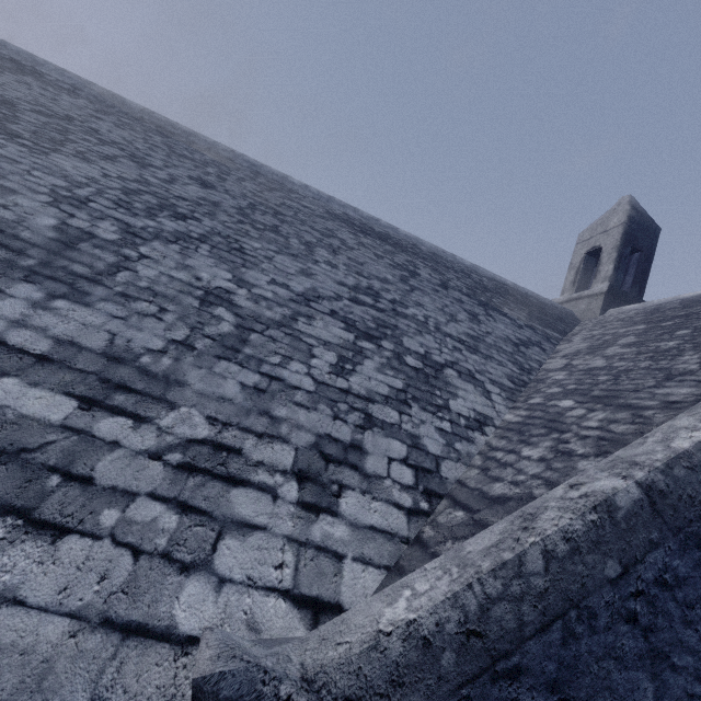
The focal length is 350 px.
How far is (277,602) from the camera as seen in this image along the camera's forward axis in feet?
6.76

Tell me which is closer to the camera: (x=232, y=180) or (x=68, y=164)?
(x=68, y=164)

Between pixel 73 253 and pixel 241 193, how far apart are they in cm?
385

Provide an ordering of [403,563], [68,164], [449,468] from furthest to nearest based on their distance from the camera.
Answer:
[68,164]
[449,468]
[403,563]

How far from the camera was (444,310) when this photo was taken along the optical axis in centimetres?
621

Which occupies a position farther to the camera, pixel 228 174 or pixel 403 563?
pixel 228 174

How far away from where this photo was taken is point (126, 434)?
2.43 meters

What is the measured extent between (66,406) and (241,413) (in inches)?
46.1

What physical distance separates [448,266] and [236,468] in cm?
732

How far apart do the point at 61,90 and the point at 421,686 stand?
36.1ft

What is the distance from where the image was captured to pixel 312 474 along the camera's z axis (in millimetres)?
2775

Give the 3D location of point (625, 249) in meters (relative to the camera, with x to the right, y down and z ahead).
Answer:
(7.44, -2.74, 9.47)

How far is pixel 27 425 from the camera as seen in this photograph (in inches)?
87.4

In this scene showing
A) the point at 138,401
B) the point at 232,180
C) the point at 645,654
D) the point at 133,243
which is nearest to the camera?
the point at 645,654

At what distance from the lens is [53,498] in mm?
1998

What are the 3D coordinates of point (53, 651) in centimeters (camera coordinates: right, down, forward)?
(-134, 135, 157)

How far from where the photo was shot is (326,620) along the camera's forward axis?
2094mm

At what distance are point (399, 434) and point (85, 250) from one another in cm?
373

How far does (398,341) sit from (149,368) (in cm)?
301

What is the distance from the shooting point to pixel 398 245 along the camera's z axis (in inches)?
322

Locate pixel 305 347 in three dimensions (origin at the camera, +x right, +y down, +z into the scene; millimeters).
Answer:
(-505, -30, 3896)

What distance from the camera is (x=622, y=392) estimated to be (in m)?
3.80

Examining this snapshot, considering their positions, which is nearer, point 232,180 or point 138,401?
point 138,401
